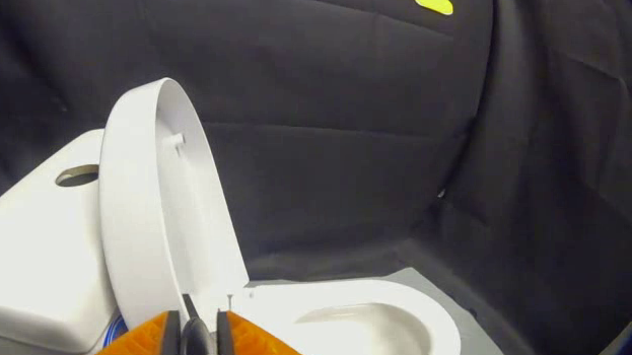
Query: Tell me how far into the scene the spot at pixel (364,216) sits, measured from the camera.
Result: 118.5 centimetres
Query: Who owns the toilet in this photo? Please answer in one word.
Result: Unknown
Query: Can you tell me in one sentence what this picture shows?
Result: A white toilet with its lid raised stands in front of a dark draped backdrop, with orange-tipped gripper fingers at the bottom edge.
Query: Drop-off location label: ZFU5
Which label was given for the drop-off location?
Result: The drop-off location label is ZFU5.
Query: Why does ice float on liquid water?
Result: Ice floats because water expands as it freezes, making ice less dense than liquid water.
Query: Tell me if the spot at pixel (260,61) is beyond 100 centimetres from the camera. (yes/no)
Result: no
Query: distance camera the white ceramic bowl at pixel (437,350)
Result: 47.6 centimetres
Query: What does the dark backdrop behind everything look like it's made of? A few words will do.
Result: Black fabric or sheeting
